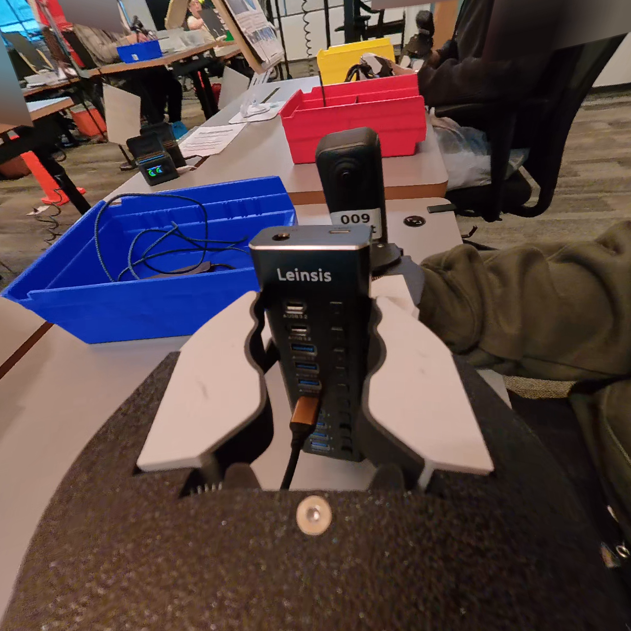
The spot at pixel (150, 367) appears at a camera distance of 337 millimetres.
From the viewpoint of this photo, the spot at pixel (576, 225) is 1509 millimetres away.
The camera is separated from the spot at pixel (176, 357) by 88 millimetres.
